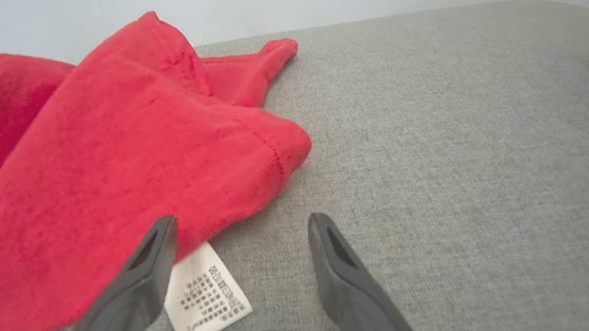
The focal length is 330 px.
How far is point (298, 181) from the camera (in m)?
0.150
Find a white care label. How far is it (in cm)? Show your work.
Pixel: (206, 295)
Edge pixels: (167, 314), (231, 275)
Span in the image = sqrt((231 - 167)^2 + (314 - 275)^2) = 75 px
Actual span: about 2.6 cm
Distance = focal length * actual span / span in the image = 330 * 2.6 / 75 = 11.4 cm
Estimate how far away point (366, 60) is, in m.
0.225
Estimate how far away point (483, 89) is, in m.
0.183
